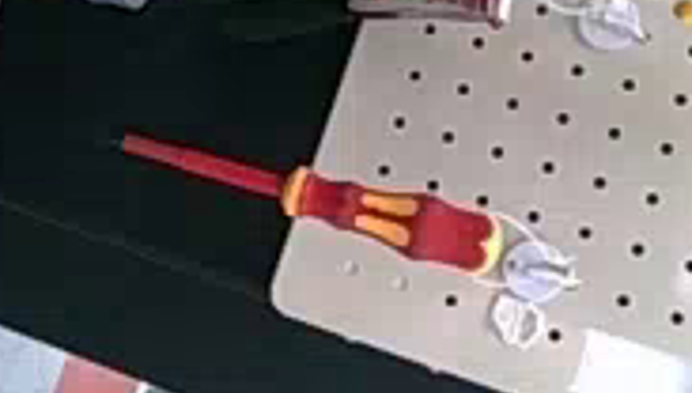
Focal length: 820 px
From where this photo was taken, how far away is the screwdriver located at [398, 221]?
The z-distance from the camera to the screwdriver located at [398, 221] is 37.2 cm.
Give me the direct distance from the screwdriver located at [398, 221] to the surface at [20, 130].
From the screwdriver located at [398, 221] to the surface at [20, 130] it is 30.3 cm.
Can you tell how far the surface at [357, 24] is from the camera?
The scene depth at the surface at [357, 24] is 50.6 cm.
